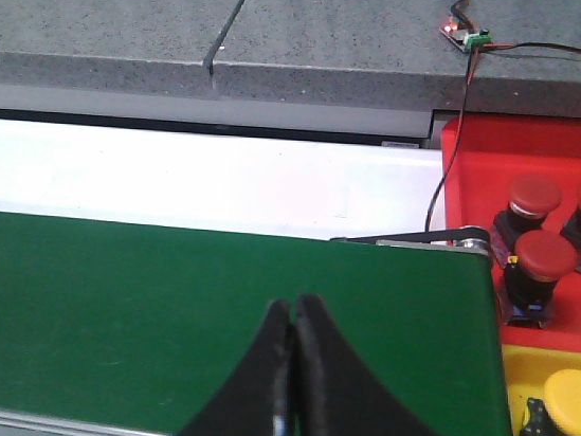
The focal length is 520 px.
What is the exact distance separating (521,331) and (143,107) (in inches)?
17.10

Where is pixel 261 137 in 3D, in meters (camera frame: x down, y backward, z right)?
(-0.090, -0.574, -0.032)

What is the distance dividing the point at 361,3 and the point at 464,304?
0.373m

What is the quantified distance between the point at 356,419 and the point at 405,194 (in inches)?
17.48

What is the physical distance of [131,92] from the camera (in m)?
0.545

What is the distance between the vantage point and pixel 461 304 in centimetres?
33.4

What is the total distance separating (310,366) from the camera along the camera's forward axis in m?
0.085

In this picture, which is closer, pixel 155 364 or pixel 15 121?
pixel 155 364

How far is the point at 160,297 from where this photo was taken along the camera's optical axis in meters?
0.351

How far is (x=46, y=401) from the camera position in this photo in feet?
1.006

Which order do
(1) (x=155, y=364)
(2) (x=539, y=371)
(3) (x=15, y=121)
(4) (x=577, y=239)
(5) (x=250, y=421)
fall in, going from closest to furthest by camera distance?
(5) (x=250, y=421)
(1) (x=155, y=364)
(2) (x=539, y=371)
(4) (x=577, y=239)
(3) (x=15, y=121)

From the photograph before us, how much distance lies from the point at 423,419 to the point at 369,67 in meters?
0.312

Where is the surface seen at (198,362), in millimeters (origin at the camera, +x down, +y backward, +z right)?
(87, -318, -55)

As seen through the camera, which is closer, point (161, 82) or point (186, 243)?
point (186, 243)

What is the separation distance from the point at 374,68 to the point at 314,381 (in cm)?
43.4

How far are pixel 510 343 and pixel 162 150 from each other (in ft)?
1.269

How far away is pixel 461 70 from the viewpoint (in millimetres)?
467

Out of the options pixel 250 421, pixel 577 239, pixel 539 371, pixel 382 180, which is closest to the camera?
pixel 250 421

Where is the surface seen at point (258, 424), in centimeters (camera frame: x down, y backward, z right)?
(2.7, -6.9, -0.4)

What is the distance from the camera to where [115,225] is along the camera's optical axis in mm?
395

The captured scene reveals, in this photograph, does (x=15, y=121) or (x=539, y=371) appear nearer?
(x=539, y=371)

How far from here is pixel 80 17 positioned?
0.576 m

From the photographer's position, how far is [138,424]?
0.967 ft
